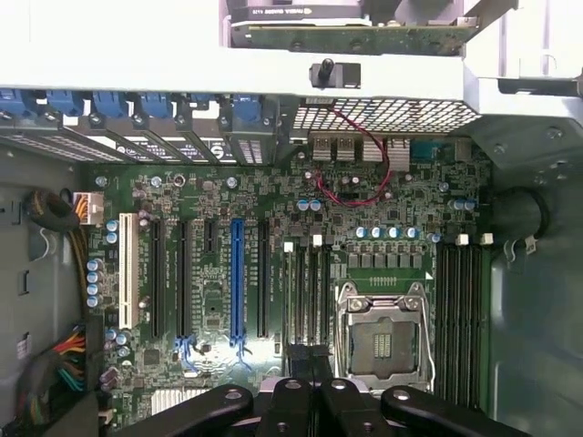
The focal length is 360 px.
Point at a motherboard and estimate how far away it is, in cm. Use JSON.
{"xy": [228, 266], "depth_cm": 28.3}
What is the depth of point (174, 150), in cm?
22.8
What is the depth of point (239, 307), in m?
0.275
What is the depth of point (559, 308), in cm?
22.9
